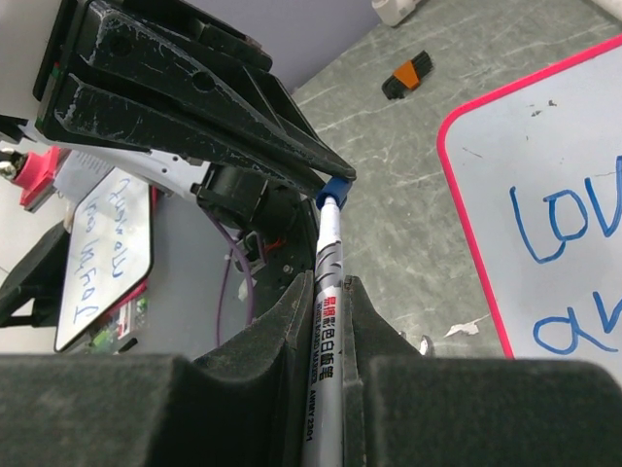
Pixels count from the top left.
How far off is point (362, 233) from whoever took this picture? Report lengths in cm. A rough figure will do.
About 52 centimeters
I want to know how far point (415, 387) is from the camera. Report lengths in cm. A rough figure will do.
About 3 centimeters
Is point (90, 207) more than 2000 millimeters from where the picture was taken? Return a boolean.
False
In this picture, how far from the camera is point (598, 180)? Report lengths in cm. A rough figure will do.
About 24 centimeters
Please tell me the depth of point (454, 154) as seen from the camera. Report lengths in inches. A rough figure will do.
About 11 inches
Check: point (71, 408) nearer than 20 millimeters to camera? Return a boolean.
False
